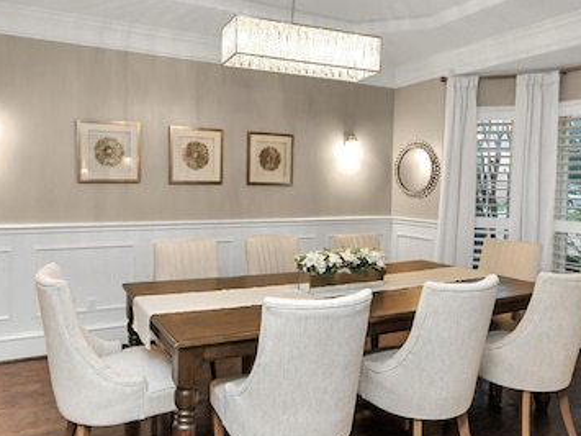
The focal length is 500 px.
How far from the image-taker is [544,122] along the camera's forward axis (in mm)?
4559

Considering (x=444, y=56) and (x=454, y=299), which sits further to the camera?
(x=444, y=56)

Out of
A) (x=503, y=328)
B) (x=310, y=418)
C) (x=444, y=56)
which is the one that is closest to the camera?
(x=310, y=418)

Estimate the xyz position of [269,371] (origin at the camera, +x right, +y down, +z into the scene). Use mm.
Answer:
(-83, 555, 1826)

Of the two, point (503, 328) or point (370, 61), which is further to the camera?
point (503, 328)

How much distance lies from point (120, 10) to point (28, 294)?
7.47 ft

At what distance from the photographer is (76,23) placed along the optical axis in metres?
3.74

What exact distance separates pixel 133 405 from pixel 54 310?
540mm

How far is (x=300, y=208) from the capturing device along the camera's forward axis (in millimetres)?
5001

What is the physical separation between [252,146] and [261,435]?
10.2 feet

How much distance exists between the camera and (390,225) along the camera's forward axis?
5620mm

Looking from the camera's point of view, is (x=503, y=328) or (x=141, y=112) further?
(x=141, y=112)

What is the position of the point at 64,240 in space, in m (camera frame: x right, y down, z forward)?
(-1.81, 0.17, 3.85)

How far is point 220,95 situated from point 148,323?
2616 millimetres

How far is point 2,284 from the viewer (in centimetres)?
364

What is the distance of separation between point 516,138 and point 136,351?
3.83 metres

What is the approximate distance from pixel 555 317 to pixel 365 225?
2946mm

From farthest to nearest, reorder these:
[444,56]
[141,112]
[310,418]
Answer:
1. [444,56]
2. [141,112]
3. [310,418]

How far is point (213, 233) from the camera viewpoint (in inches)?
177

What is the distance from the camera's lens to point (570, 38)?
387cm

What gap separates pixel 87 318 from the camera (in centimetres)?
398

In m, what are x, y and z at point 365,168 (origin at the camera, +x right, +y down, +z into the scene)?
(0.79, -0.54, 5.39)

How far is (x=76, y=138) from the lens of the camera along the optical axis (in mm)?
3838
